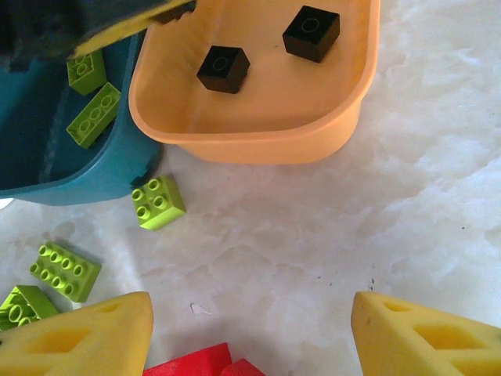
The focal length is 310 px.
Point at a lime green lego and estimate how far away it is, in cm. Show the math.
Location: (159, 204)
Endpoints: (149, 180), (165, 224)
Apparent size = √((165 − 149)² + (224 − 180)²) = 47 px
Real size ≈ 3.6 cm
Depth = focal length × real size ÷ apparent size = 310 × 3.6 ÷ 47 = 23.7 cm
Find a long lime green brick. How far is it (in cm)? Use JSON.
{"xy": [63, 270], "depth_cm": 25.5}
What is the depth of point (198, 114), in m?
0.269
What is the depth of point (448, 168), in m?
0.193
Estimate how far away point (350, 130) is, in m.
0.206
